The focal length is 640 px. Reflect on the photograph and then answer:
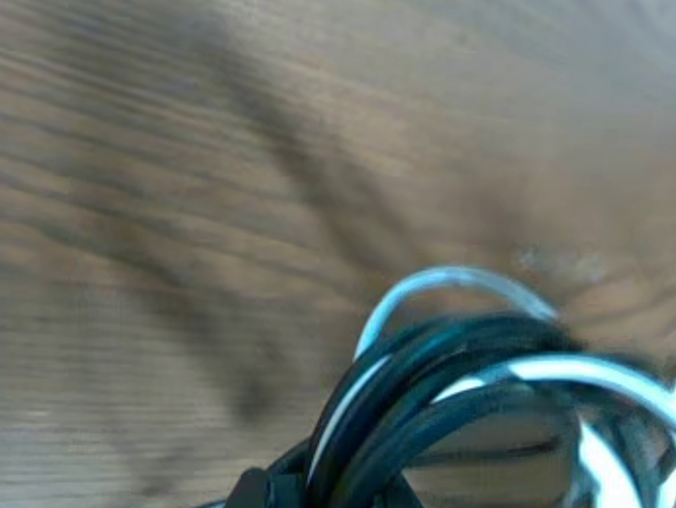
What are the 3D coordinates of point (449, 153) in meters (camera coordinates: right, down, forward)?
(0.065, -0.058, 0.379)

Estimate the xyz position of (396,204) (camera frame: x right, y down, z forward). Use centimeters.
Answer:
(3.2, -2.6, 34.9)

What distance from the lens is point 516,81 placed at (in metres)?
0.426

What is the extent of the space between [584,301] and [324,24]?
0.237m

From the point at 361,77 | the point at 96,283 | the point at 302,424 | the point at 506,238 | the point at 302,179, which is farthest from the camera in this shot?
the point at 506,238

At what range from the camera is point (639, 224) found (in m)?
0.467

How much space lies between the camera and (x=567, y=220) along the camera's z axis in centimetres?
42.3

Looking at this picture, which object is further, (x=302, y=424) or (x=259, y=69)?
(x=259, y=69)

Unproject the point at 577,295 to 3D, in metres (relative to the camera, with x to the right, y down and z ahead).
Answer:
(0.154, 0.027, 0.413)

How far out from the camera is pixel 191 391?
268 mm

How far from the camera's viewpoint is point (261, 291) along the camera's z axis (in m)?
0.295

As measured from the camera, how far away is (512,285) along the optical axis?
38.3cm

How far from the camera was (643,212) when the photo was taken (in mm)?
471

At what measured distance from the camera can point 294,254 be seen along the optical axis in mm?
309

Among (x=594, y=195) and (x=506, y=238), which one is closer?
(x=506, y=238)

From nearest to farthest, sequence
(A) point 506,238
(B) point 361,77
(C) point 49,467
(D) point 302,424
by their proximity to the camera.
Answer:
(C) point 49,467
(D) point 302,424
(B) point 361,77
(A) point 506,238

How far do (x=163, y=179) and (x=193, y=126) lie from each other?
3.0 centimetres

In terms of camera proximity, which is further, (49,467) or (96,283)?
(96,283)

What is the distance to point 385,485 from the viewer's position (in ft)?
0.277

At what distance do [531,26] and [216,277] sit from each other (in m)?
0.301

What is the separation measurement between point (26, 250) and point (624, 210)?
15.41 inches

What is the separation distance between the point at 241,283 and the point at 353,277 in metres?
0.062
